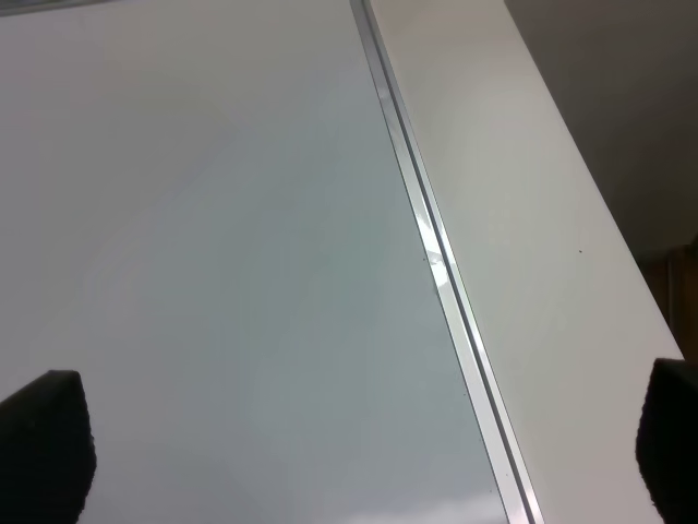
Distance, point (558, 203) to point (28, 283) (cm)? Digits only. 36.0
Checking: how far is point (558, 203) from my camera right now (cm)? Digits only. 47.3
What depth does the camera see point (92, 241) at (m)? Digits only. 0.448
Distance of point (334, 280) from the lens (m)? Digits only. 0.431
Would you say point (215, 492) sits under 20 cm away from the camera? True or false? False
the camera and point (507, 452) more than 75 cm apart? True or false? False
